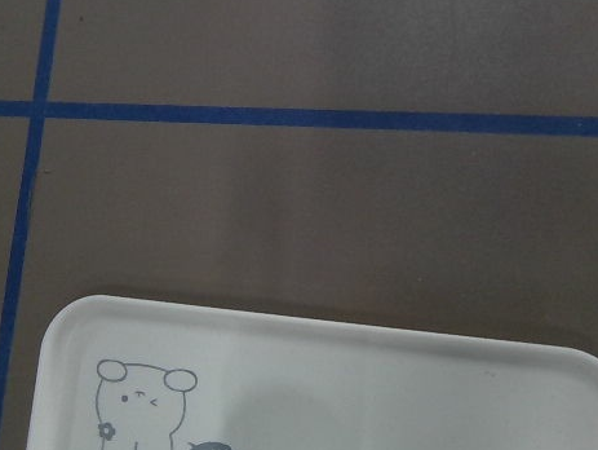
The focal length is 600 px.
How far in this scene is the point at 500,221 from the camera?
0.309 metres

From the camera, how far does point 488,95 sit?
12.52 inches

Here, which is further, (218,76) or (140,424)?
(218,76)

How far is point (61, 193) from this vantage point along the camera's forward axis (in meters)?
0.357

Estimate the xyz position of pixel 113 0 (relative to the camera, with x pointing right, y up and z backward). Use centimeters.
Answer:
(-11.3, 13.6, -36.7)

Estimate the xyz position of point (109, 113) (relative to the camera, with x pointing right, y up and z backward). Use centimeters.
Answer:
(-11.3, 6.7, -35.8)

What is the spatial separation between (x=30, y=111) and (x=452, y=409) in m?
0.300

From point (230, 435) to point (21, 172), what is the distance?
202 millimetres

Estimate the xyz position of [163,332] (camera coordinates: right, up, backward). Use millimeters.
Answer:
(-76, -60, -331)

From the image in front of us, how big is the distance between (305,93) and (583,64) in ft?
0.477

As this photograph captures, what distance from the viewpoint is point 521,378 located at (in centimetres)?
29.4

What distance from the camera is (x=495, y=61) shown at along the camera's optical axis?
0.320 meters

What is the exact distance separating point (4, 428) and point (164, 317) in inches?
4.72

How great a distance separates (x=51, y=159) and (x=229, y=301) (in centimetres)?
14.2

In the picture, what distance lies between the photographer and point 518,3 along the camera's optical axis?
321 millimetres

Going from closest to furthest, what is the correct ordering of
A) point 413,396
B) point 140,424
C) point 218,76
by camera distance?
point 413,396
point 140,424
point 218,76

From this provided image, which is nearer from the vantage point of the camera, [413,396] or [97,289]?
[413,396]

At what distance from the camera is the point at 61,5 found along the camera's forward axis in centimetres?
37.3

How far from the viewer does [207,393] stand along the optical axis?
1.057 ft

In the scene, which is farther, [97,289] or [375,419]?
[97,289]

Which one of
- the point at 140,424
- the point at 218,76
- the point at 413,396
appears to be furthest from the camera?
the point at 218,76

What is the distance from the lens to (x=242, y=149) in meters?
0.340

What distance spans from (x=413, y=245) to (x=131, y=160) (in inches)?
6.71
